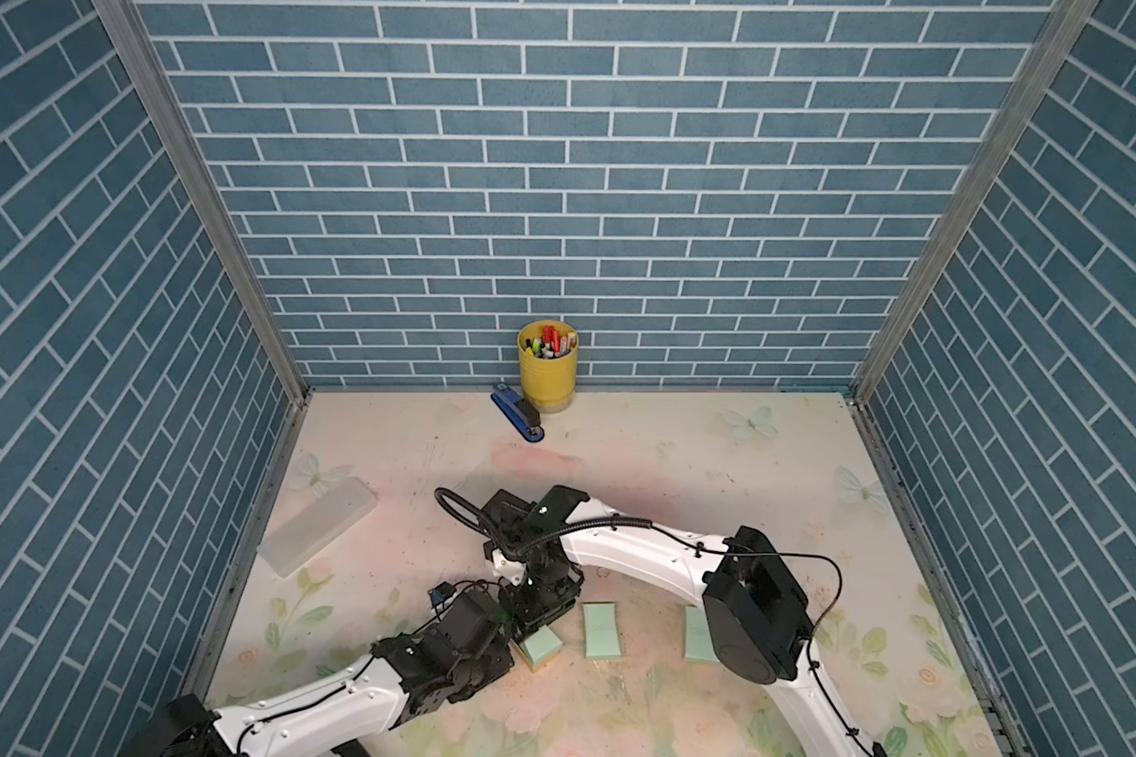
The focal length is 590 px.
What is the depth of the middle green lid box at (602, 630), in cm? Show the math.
Actual span ~ 8.6 cm
Edge pixels: (602, 600), (602, 659)
Apparent span = 659 - 600 = 59 px
Depth = focal length * actual span / apparent span = 590 * 8.6 / 59 = 86.0 cm
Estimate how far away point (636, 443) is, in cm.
115.5
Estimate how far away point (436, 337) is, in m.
1.168
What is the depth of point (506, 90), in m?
0.825
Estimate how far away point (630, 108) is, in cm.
84.9
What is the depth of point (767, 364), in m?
1.233
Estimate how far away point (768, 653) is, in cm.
54.6
